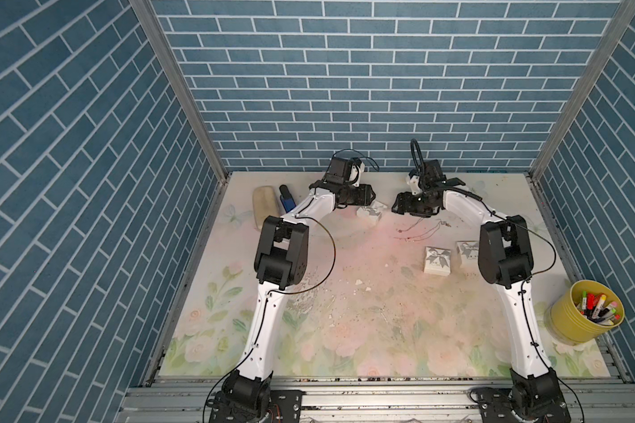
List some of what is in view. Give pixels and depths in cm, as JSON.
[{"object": "aluminium front rail", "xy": [346, 422], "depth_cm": 74.5}]
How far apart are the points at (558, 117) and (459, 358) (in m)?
0.83
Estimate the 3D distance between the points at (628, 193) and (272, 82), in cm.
101.6
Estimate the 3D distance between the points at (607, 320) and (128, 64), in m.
1.27
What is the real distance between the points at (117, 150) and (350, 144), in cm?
66.8
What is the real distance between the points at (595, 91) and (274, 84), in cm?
94.7
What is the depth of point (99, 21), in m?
0.70
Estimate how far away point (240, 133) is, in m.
1.13
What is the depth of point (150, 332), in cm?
86.3
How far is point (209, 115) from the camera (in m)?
1.07
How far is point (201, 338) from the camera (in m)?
0.85
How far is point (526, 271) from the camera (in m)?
0.67
